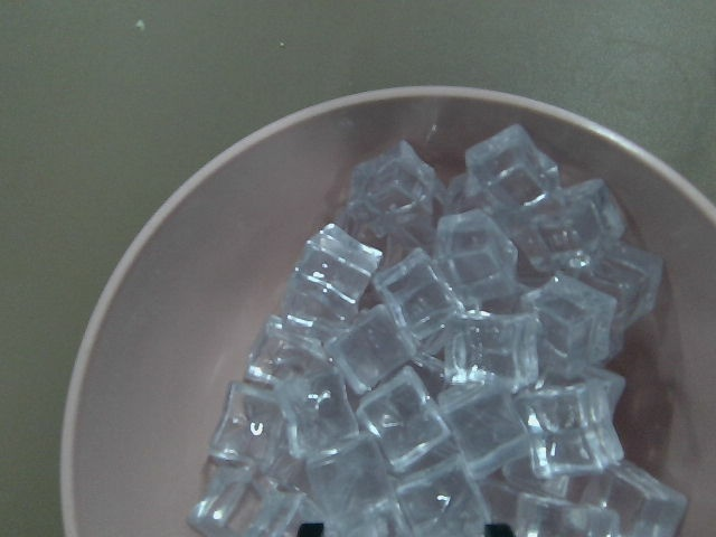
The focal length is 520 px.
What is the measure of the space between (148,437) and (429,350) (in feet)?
0.32

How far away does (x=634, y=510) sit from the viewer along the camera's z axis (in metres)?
0.16

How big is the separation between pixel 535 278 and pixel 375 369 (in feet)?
0.19

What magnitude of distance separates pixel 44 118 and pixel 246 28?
122 mm

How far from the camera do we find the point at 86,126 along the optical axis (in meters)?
0.28

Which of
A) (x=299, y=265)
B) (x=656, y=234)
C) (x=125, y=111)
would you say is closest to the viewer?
(x=656, y=234)

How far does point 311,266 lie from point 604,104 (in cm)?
16.8

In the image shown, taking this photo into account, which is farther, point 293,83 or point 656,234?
point 293,83

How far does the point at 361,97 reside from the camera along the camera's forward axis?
0.15 metres

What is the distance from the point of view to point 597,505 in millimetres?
161

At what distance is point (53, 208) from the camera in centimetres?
27.3

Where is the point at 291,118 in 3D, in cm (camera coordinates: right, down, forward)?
(-2.0, -4.5, 15.5)

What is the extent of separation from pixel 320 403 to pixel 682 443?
0.12 metres

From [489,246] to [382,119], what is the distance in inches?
2.05

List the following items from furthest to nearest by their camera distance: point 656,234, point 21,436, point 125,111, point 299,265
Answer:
point 125,111 > point 21,436 > point 299,265 > point 656,234

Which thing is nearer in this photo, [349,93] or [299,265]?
[299,265]

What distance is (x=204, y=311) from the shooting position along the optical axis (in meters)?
0.19

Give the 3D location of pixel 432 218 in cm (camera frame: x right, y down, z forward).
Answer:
(2.5, -1.6, 17.4)

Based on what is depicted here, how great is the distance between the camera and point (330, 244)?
6.90 inches

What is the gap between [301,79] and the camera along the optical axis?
268 mm

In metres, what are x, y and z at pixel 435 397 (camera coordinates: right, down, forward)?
(0.024, 0.042, 0.165)

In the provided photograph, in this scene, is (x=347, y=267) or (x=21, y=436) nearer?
(x=347, y=267)

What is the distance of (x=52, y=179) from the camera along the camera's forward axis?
0.907 feet
